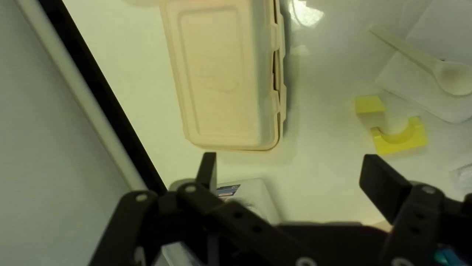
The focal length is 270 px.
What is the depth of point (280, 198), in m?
0.490
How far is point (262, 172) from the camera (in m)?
0.475
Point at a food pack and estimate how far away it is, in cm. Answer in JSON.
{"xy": [221, 74], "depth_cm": 33.1}
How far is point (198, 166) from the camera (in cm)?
50.0
